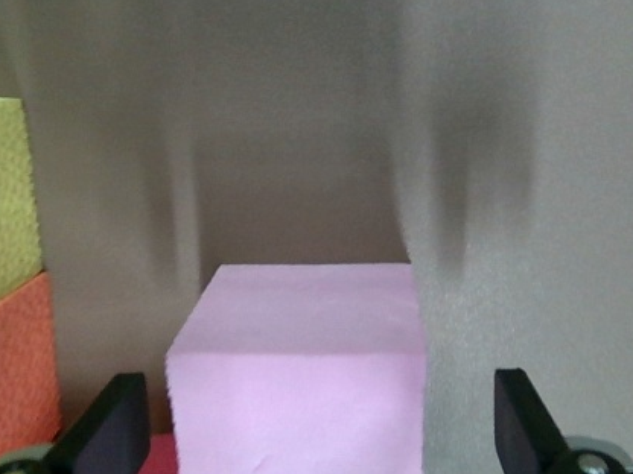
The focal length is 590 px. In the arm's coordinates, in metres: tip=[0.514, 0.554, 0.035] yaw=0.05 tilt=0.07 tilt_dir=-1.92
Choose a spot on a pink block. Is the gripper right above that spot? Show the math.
Pink block: pixel (299, 359)
Going straight down, the gripper lands at: (322, 377)
Offset right in the picture: about -0.003 m
Offset up in the picture: about 0.020 m
Picture right, in the arm's axes = (cos(yaw), sin(yaw)) = (cos(0.05), sin(0.05)) = (0.999, 0.050)
Picture up, in the arm's axes = (-sin(yaw), cos(yaw)) = (-0.050, 0.999)
Move = offset right * picture right + offset up * picture up = -0.003 * (0.999, 0.050) + 0.020 * (-0.050, 0.999) = (-0.004, 0.020) m
Goal = tip + move = (0.514, 0.554) + (-0.004, 0.020) = (0.510, 0.574) m
Length of the move = sqrt((-0.004)^2 + 0.020^2) = 0.02040 m
Lined up (within 0.02 m)? 0.02040 >= 0.02, so no
